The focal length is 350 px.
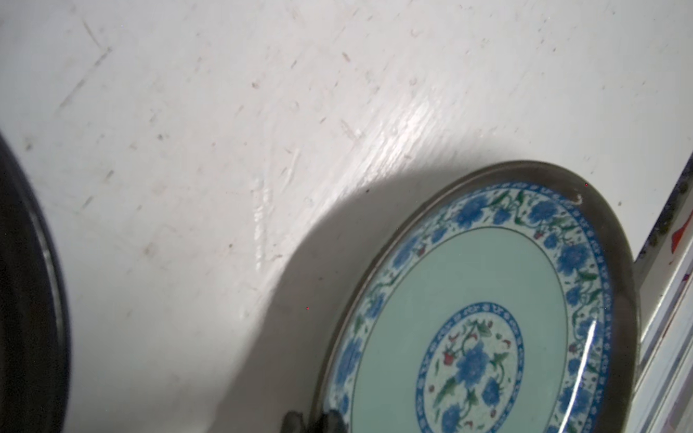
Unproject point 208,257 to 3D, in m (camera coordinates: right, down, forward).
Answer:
(-0.036, 0.010, 0.089)

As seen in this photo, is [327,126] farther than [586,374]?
No

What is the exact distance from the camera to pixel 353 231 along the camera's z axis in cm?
10.9

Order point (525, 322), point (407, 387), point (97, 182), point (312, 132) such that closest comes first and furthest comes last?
point (97, 182), point (312, 132), point (407, 387), point (525, 322)

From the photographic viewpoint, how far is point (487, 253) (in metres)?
0.129

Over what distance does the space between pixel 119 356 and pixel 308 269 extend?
5.3 centimetres

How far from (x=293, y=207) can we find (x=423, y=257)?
0.149ft

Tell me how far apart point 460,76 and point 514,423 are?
0.422 feet

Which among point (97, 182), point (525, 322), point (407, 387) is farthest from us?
point (525, 322)

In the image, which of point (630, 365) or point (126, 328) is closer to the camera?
point (126, 328)

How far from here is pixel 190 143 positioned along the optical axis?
0.083m

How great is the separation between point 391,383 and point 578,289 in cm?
9.0

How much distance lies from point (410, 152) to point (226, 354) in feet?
0.261

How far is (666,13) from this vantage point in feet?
0.578

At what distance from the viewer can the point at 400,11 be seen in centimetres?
10.8

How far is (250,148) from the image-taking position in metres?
0.091

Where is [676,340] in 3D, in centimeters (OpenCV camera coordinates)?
(18.0, 6.5, 21.3)

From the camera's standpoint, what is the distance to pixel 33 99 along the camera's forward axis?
0.068 metres

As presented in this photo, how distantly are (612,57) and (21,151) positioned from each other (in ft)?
0.679

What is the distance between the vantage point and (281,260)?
3.87 inches

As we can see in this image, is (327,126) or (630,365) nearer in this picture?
(327,126)

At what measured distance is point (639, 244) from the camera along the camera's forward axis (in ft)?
0.618

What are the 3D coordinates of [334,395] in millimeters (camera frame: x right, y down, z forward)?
(-4, 49, 101)
